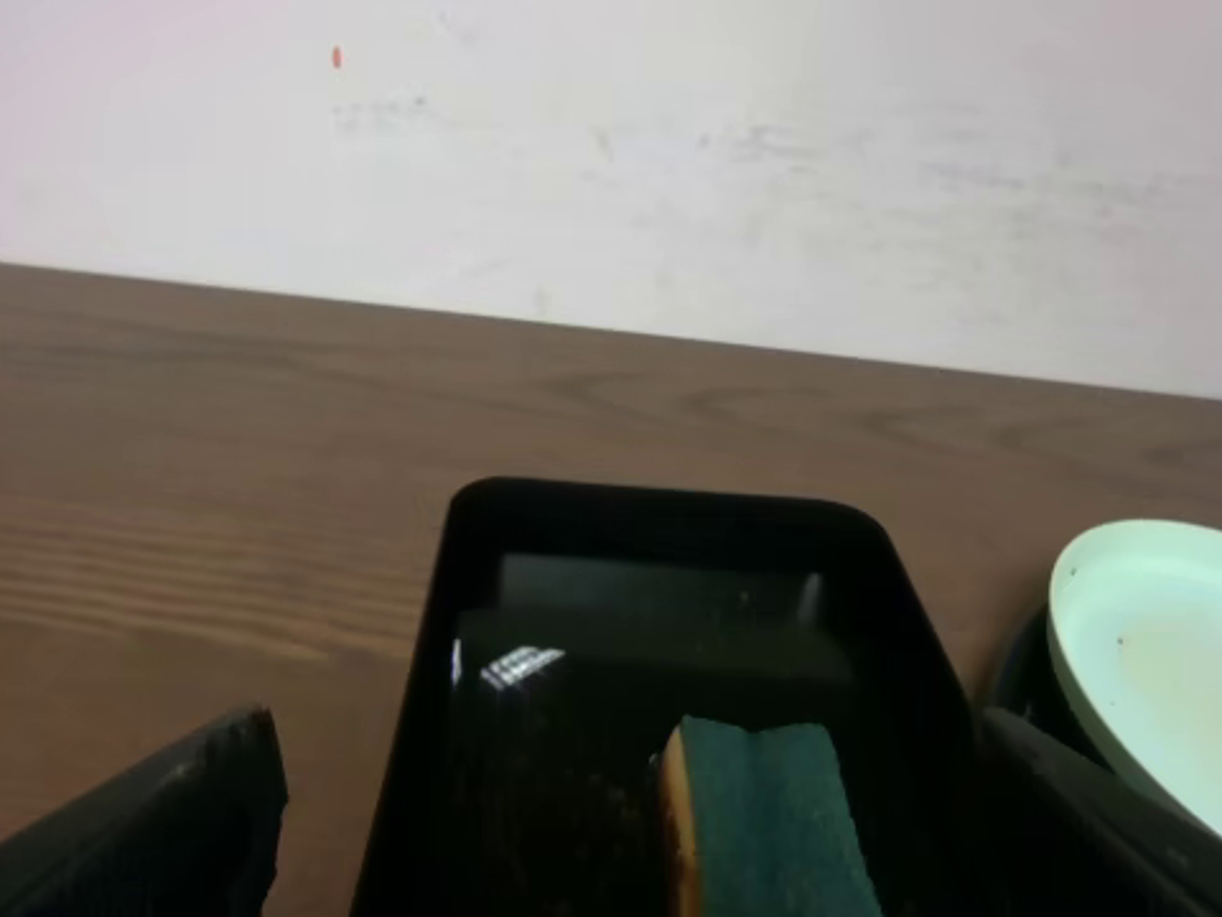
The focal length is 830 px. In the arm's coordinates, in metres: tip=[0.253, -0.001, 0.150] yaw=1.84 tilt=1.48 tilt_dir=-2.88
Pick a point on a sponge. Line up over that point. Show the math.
Sponge: pixel (752, 790)
Going straight down, the gripper lands: below the picture
Offset right in the picture ≈ 0.057 m
Offset up in the picture ≈ 0.096 m
Picture right, in the arm's axes = (cos(yaw), sin(yaw)) = (cos(1.84), sin(1.84)) = (-0.266, 0.964)
Picture up, in the arm's axes = (-sin(yaw), cos(yaw)) = (-0.964, -0.266)
Move = offset right * picture right + offset up * picture up = 0.057 * (-0.266, 0.964) + 0.096 * (-0.964, -0.266) = (-0.108, 0.029) m
New position = tip + move = (0.253, -0.001) + (-0.108, 0.029) = (0.145, 0.028) m
Distance to move = sqrt((-0.108)^2 + 0.029^2) = 0.112 m
Lined up to begin with (within 0.02 m)? 0.112 >= 0.02, so no
